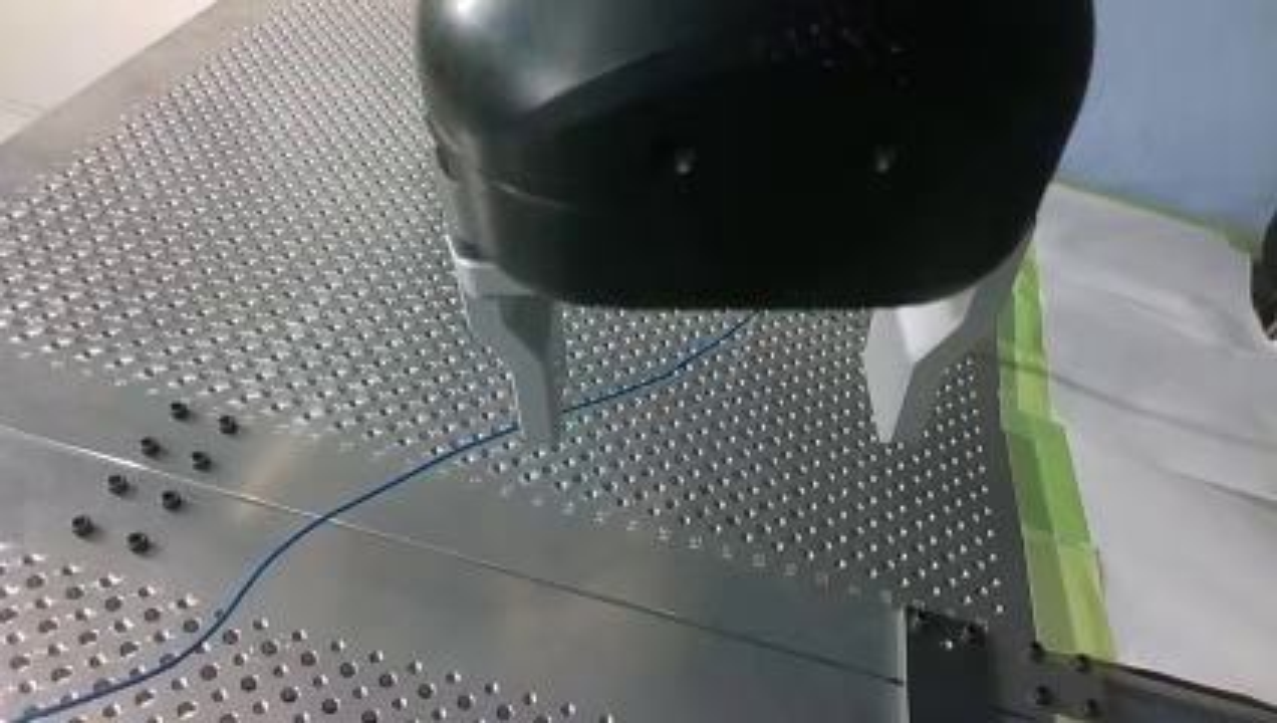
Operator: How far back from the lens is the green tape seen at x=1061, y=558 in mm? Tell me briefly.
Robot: About 608 mm.
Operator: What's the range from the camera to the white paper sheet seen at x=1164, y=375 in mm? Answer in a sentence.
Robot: It's about 802 mm away.
